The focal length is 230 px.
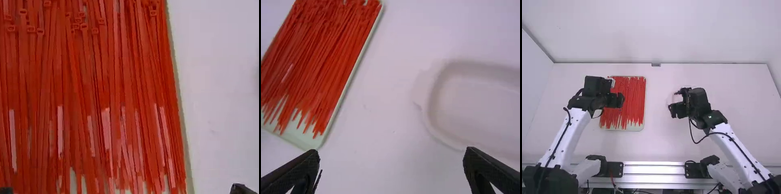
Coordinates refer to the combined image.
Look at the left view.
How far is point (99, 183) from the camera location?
272 millimetres

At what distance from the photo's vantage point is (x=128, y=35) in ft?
1.037

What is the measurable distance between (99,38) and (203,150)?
0.682ft

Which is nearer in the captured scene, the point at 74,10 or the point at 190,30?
the point at 74,10

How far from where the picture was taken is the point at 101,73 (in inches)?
11.63

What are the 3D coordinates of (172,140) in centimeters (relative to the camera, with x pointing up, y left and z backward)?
(-5.8, -5.6, -30.2)

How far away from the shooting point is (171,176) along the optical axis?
0.293 metres

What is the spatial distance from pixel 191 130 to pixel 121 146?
0.342 ft

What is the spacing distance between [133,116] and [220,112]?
13.3cm

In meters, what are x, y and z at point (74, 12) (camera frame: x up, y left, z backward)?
(0.108, 0.070, -0.301)

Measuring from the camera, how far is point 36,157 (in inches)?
10.17

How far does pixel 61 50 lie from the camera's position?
0.939ft

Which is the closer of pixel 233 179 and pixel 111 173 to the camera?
pixel 111 173

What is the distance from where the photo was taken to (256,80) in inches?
14.26

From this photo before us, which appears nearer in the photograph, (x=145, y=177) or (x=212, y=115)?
(x=145, y=177)

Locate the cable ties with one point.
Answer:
(68, 88)

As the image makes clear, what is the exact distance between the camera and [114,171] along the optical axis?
27.8cm

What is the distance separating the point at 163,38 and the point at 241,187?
10.43 inches
